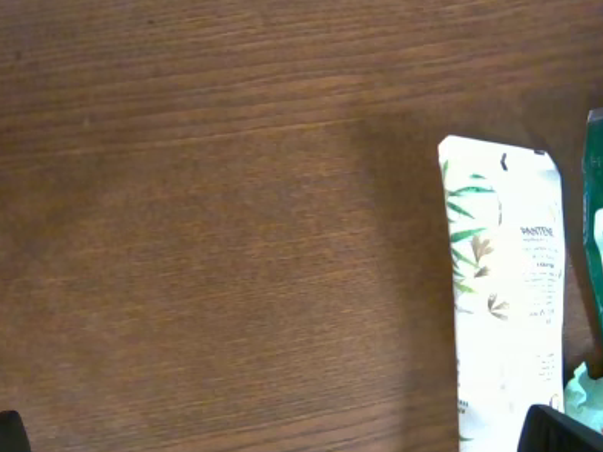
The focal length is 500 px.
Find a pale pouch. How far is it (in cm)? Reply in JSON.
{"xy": [502, 192], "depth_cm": 19.8}
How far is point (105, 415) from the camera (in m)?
0.236
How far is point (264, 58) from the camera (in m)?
0.243
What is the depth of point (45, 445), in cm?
23.6
